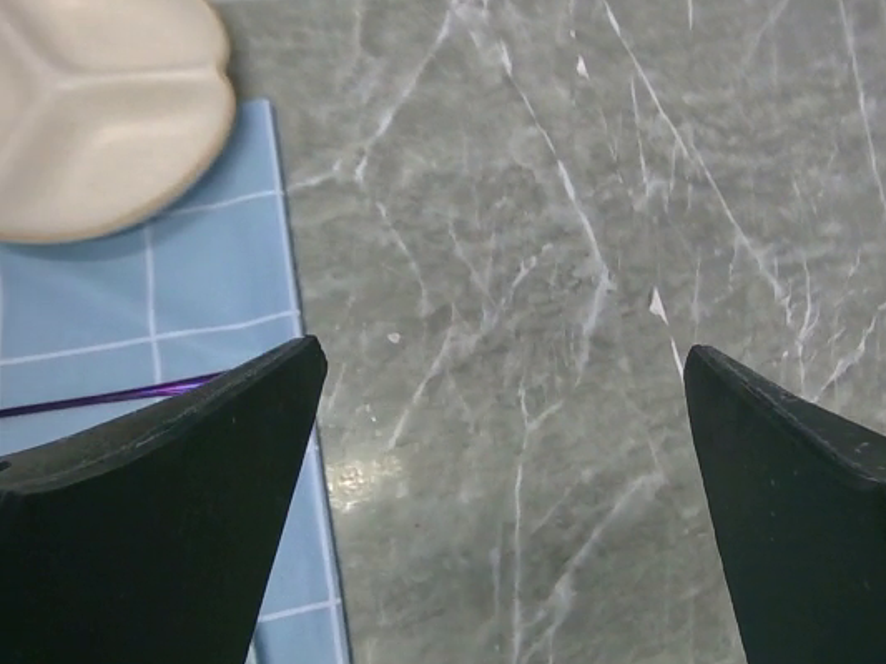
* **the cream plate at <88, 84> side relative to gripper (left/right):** Left
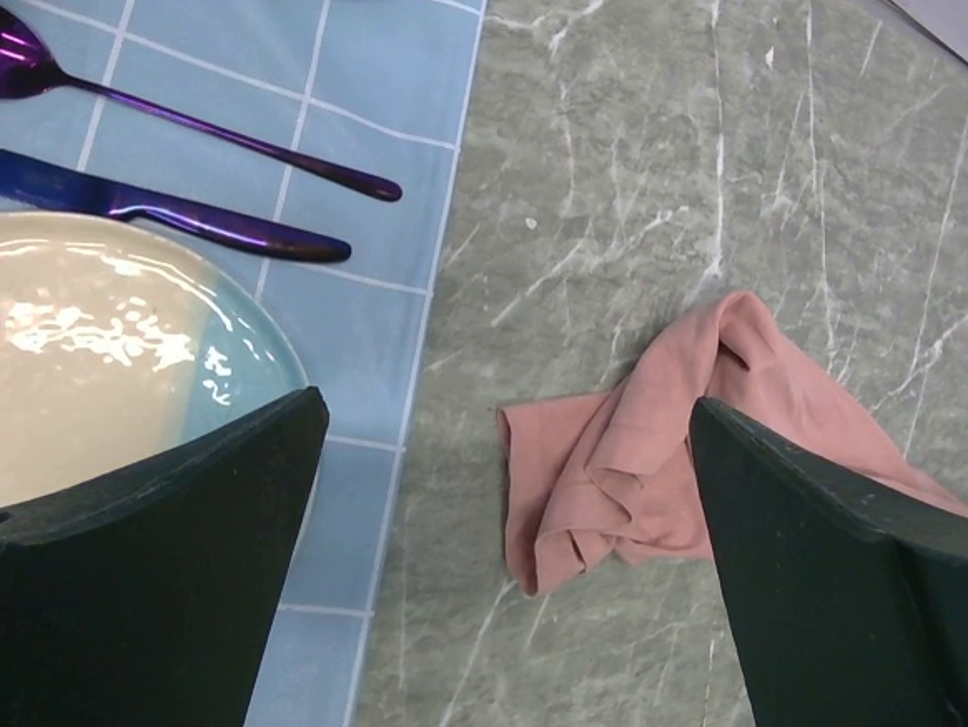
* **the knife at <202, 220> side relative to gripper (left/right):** Left
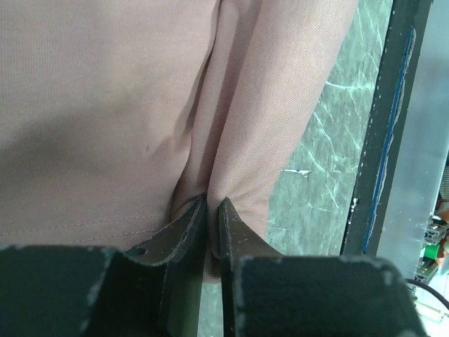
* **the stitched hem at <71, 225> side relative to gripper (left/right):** Left
